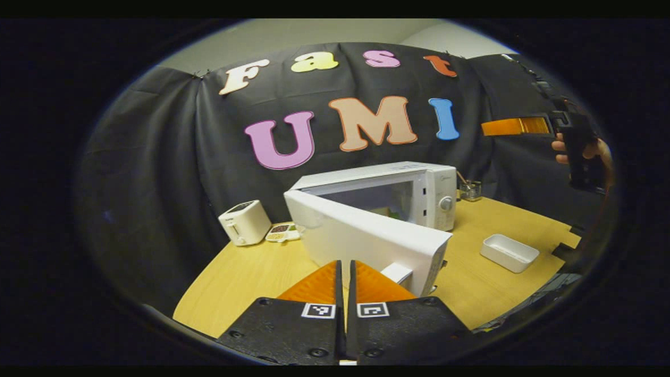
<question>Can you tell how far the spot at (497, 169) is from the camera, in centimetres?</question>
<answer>Somewhere near 75.2 centimetres.</answer>
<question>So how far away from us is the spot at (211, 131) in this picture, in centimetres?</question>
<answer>Estimated at 66.4 centimetres.</answer>
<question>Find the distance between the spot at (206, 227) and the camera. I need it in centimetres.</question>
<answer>I'd estimate 71.4 centimetres.</answer>
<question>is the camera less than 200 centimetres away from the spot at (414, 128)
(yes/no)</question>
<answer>Yes</answer>
